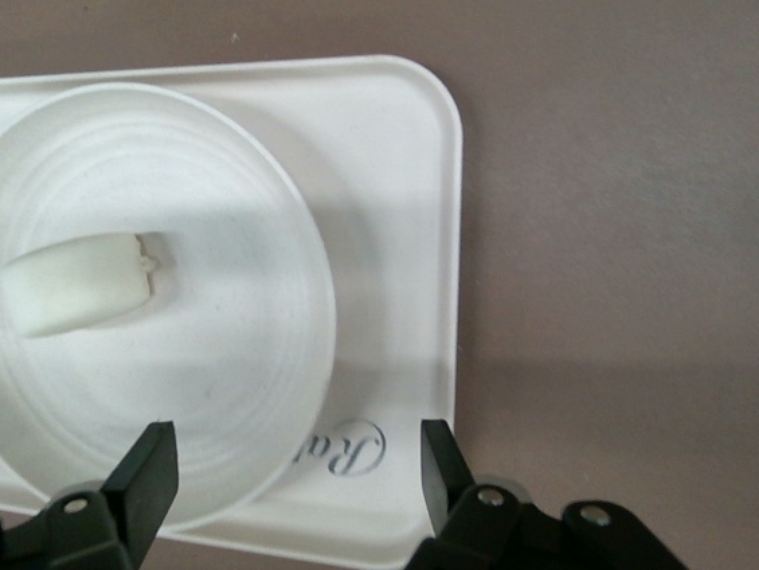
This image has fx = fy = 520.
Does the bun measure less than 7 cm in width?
yes
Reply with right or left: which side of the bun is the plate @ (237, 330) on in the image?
right
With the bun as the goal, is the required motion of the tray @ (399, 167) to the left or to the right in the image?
left
